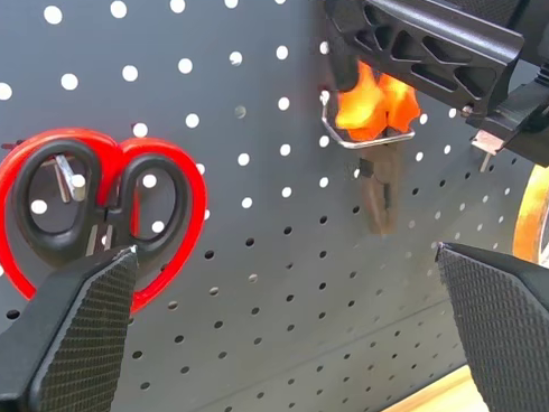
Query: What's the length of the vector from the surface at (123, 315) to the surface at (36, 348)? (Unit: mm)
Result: 31 mm
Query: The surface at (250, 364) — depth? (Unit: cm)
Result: 26.7 cm
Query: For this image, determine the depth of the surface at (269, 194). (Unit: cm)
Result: 22.2 cm
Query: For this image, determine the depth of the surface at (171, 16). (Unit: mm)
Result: 170 mm
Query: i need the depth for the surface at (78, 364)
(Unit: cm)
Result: 6.8 cm
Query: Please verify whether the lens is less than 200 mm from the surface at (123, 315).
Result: Yes
